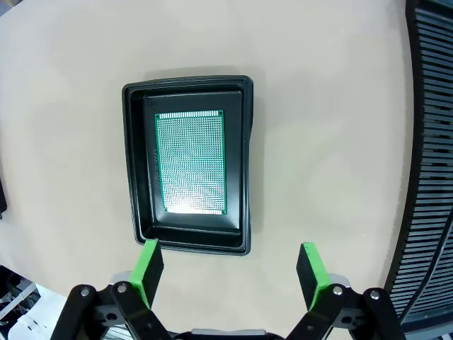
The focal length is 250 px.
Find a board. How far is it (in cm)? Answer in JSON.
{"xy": [190, 163], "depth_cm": 28.8}
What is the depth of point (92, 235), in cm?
34.9
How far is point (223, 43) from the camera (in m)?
0.247
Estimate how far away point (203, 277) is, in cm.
33.0
